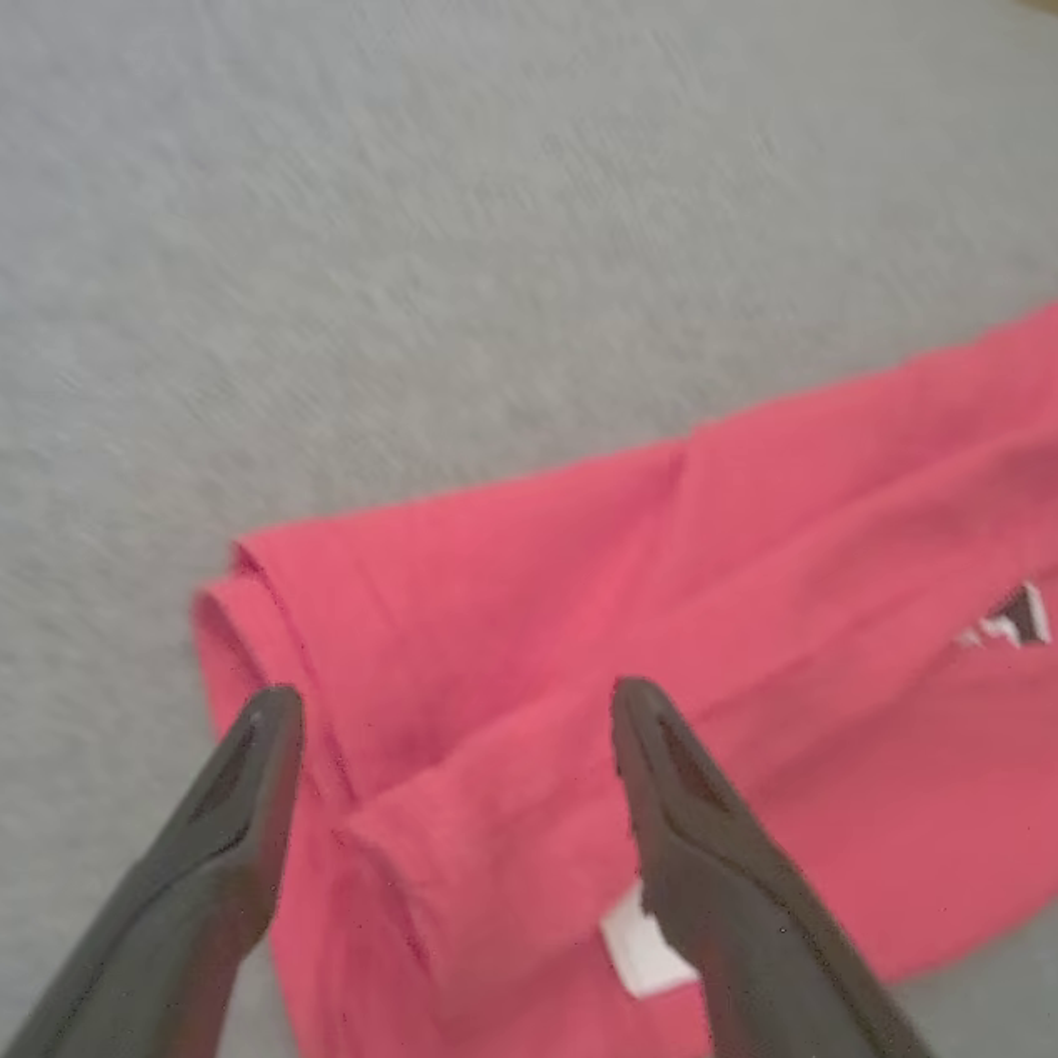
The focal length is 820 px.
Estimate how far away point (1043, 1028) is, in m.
0.206
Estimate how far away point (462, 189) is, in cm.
20.2
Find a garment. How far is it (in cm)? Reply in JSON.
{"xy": [768, 560], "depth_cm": 17.5}
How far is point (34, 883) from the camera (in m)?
0.135
